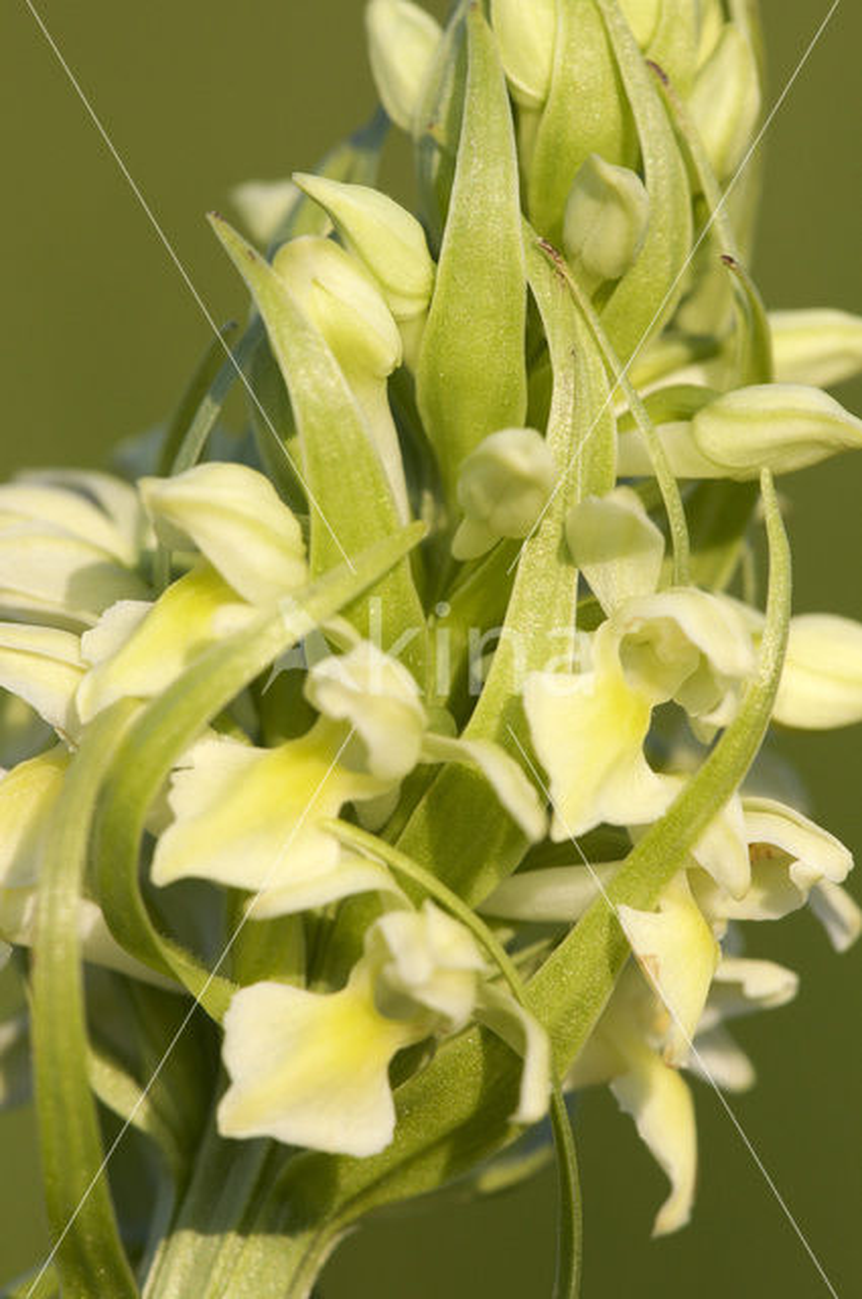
[request] Please tell me the depth of the green leaf at (532,609) as seen from the camera. Reply in plain English.
[reply] The distance from the camera to the green leaf at (532,609) is 5 inches.
[request] Is the spot at (264,873) nearer than 3 inches to the camera or not? Reply YES or NO.
[reply] NO
[request] How far back from the lens is the creamy white petal at (258,812)? Reply in plain English.
[reply] Judging by eye, the creamy white petal at (258,812) is 5 inches from the camera.
[request] Quick one: depth of the unopened bud at (727,102)? Reply in plain English.
[reply] The camera is separated from the unopened bud at (727,102) by 6 inches.
[request] Tell me the distance between the camera and the spot at (362,873). Reply in plain English.
[reply] Relative to the camera, the spot at (362,873) sits at a depth of 5 inches.
[request] depth of the spot at (601,766)
Reply in plain English.
[reply] The spot at (601,766) sits 5 inches from the camera.
[request] How far into the scene is the spot at (272,798), counting from the camera? Reply in plain English.
[reply] Relative to the camera, the spot at (272,798) sits at a depth of 5 inches.
